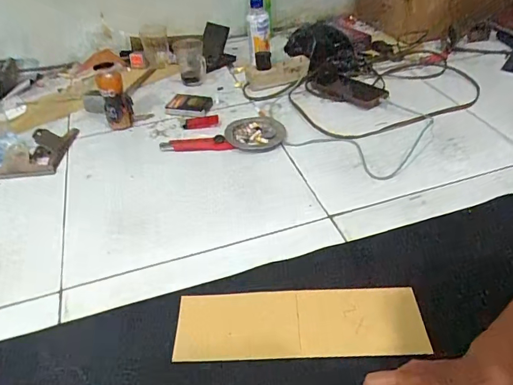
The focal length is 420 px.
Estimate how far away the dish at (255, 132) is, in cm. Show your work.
Edge pixels: (224, 134), (286, 134)
Real size ~ 12.2 cm
Size in pixels = 286 - 224 = 62 px
Distance = focal length * real size / size in pixels = 420 * 12.2 / 62 = 82.6 cm
